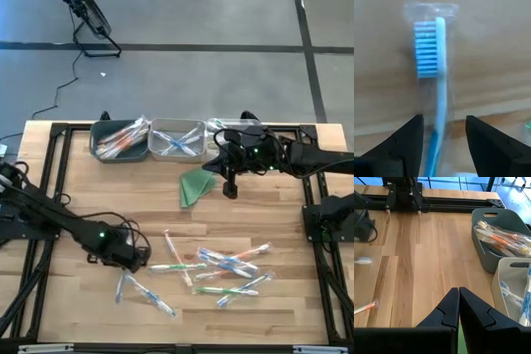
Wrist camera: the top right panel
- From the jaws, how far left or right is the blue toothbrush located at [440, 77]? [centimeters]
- left: 0.3cm
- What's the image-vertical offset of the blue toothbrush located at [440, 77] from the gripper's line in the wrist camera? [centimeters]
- up: 3.0cm
